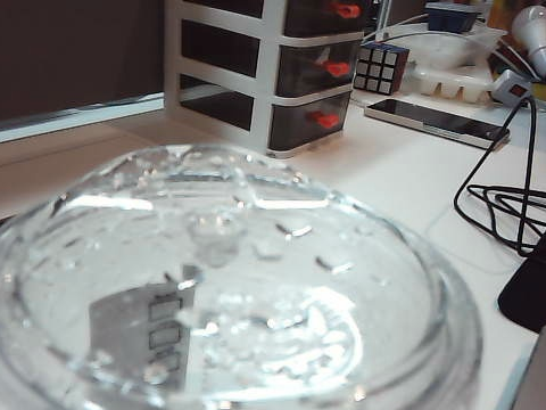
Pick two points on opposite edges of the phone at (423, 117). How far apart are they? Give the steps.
Physical size ~ 16.3 cm
Opposite edges: (374, 104), (507, 141)
Size in the image = sqrt((507 - 374)**2 + (141 - 104)**2) = 138 px
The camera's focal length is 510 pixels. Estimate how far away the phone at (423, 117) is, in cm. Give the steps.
Distance = focal length * physical size / size in the image = 510 * 16.3 / 138 = 60.2 cm
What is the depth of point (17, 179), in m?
0.397
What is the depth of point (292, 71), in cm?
46.0
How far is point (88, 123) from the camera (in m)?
0.517
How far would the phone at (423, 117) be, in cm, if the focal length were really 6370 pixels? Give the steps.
Distance = focal length * physical size / size in the image = 6370 * 16.3 / 138 = 752.4 cm
